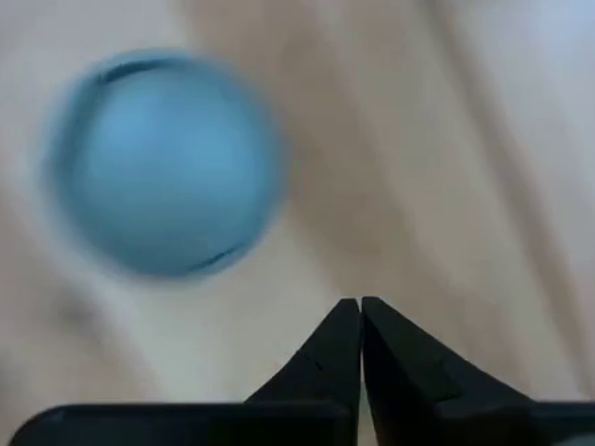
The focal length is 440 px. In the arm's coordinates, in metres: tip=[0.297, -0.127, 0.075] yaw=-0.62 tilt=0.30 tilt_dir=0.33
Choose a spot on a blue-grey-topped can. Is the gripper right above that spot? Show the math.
Blue-grey-topped can: at (161, 169)
Going straight down, the gripper lands at: (309, 266)
Error right in the picture ≈ -0.060 m
Error up in the picture ≈ 0.042 m
Picture right, in the arm's axes = (cos(yaw), sin(yaw)) = (cos(-0.62), sin(-0.62)) = (0.814, -0.581)
Picture up, in the arm's axes = (-sin(yaw), cos(yaw)) = (0.581, 0.814)
Move = error right × picture right + error up × picture up = -0.060 × (0.814, -0.581) + 0.042 × (0.581, 0.814) = (-0.024, 0.069) m
Target = tip + move = (0.297, -0.127) + (-0.024, 0.069) = (0.273, -0.058) m
Distance to move = √((-0.024)² + 0.069²) = 0.073 m
Lined up (within 0.02 m)? 0.073 ≥ 0.02, so no
